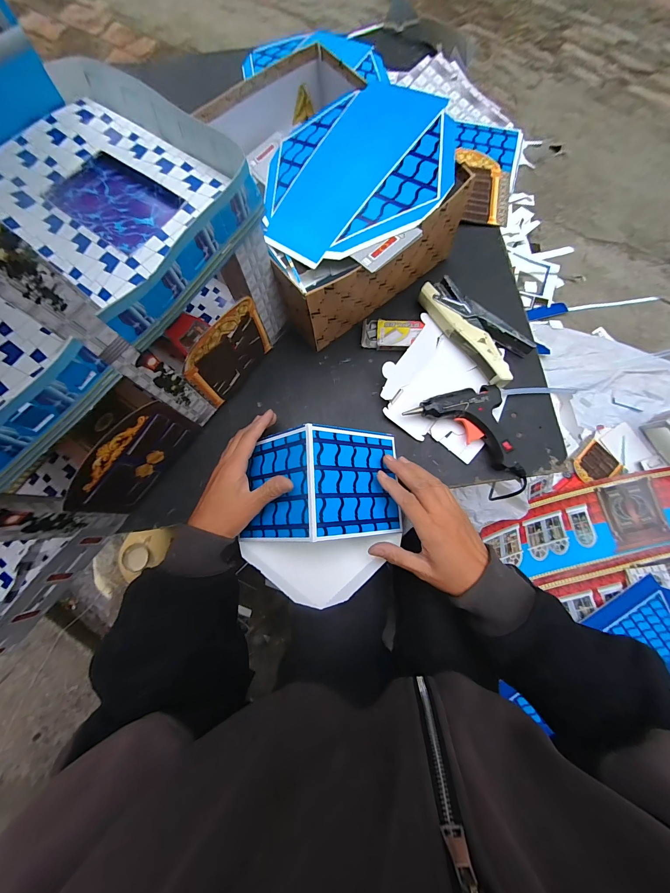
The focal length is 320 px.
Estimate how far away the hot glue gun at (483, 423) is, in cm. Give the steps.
Opposite edges: (414, 409), (525, 477)
Real size ≈ 16.5 cm
Apparent size = √((525 - 414)² + (477 - 409)²) = 130 px
Distance from the camera = focal length · real size / apparent size = 320 · 16.5 / 130 = 40.6 cm
